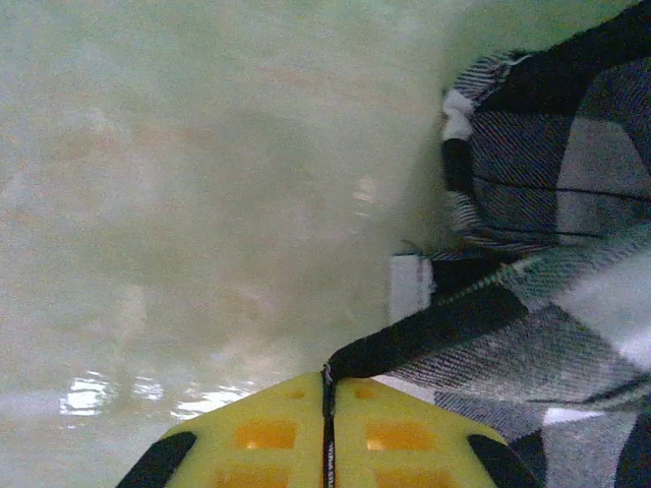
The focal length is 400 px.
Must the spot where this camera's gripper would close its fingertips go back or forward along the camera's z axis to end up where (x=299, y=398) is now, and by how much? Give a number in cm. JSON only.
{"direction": "back", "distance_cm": 1.9}

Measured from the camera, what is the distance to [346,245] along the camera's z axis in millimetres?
107

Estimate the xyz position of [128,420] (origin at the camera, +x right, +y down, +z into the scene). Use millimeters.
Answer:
(-52, 47, 104)

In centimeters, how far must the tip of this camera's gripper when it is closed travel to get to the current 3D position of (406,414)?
2.8

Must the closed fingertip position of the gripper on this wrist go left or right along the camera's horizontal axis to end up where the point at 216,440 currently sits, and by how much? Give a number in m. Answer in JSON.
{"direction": "left", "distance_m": 0.018}

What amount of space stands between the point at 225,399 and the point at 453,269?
0.072 meters

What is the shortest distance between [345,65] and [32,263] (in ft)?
0.290

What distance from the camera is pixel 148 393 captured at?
10.4cm

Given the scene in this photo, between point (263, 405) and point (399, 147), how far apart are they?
0.070 metres

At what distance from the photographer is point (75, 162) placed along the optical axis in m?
0.090

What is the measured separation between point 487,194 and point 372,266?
0.037 m

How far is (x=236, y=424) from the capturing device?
0.220 ft

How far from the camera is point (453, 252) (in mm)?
112

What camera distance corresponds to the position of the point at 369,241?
10.8 centimetres

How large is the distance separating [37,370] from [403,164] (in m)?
0.106

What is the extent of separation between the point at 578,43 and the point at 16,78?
0.132 meters

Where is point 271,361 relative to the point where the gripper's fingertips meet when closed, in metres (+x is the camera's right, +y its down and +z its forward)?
(-0.016, 0.002, 0.014)

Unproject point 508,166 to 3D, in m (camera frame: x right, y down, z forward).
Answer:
(0.049, -0.021, 0.106)

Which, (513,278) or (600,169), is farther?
(600,169)

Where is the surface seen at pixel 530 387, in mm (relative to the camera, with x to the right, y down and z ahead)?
(41, 29, 79)

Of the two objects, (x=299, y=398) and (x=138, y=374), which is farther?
(x=138, y=374)

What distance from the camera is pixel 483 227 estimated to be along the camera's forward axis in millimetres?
107

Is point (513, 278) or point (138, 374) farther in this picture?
point (138, 374)

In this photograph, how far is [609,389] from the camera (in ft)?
0.254

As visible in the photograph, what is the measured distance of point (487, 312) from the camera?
0.247ft
